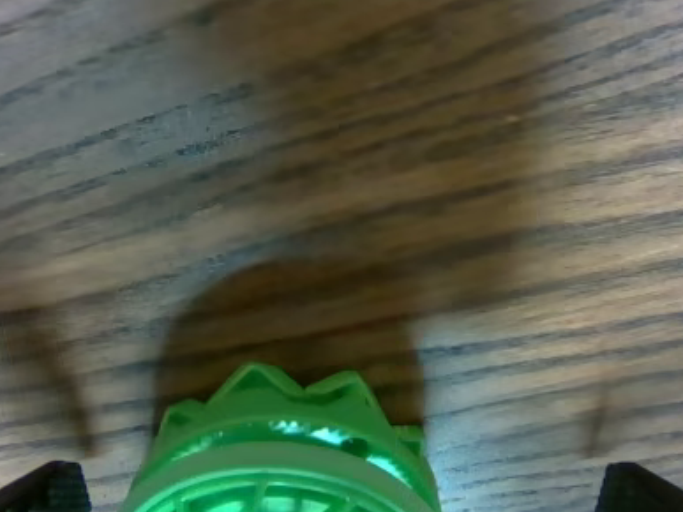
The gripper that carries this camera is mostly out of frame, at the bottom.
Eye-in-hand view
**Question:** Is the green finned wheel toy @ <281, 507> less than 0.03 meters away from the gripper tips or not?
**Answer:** Yes.

